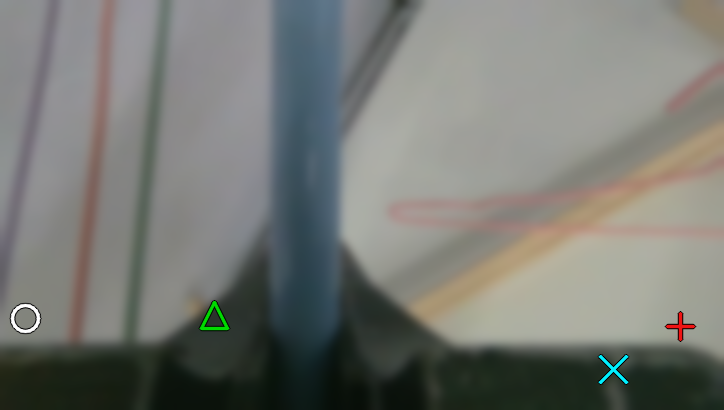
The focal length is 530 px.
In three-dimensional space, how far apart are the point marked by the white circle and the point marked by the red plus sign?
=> around 53.4 centimetres
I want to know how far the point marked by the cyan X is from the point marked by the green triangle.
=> around 6.9 centimetres
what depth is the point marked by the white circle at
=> around 41.5 centimetres
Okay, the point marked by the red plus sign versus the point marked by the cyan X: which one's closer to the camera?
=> the point marked by the cyan X
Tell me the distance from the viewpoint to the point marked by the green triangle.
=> around 9.0 centimetres
